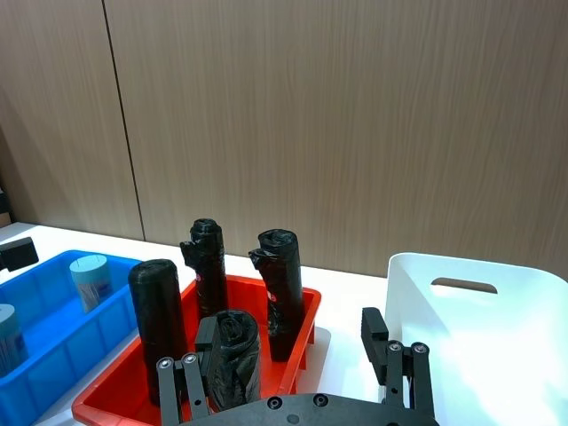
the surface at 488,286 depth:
0.56 metres
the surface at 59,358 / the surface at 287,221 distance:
0.39 metres
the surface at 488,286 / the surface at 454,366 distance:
0.20 metres
